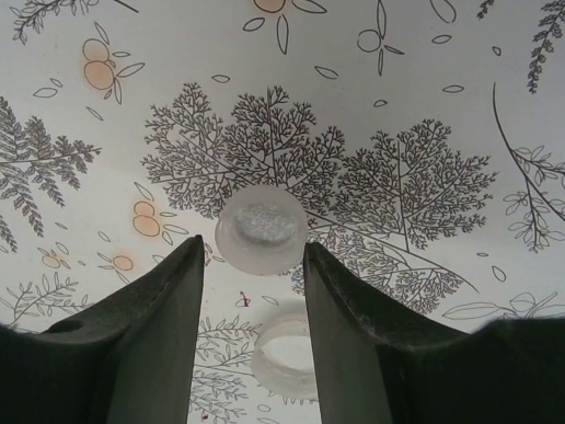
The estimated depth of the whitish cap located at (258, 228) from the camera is 16.4 centimetres.
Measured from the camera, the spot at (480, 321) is 17.8 centimetres away.
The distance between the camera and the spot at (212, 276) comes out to 17.9 centimetres.
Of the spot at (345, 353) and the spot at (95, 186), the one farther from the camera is the spot at (95, 186).
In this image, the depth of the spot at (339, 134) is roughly 14.1 centimetres.
